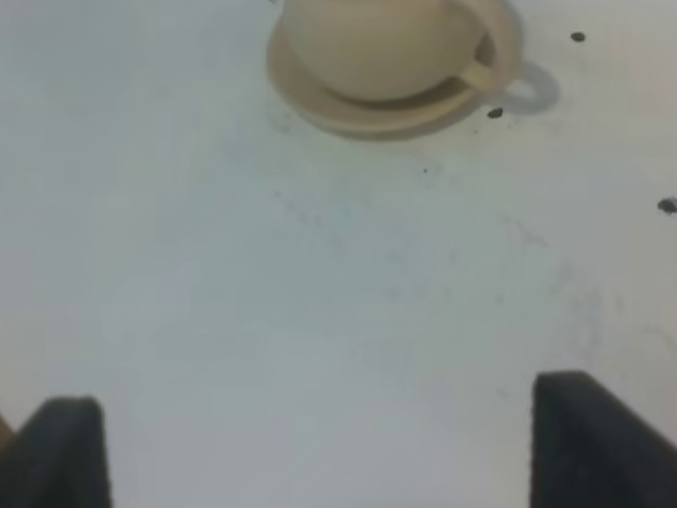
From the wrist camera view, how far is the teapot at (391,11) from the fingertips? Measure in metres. approximately 0.320 metres
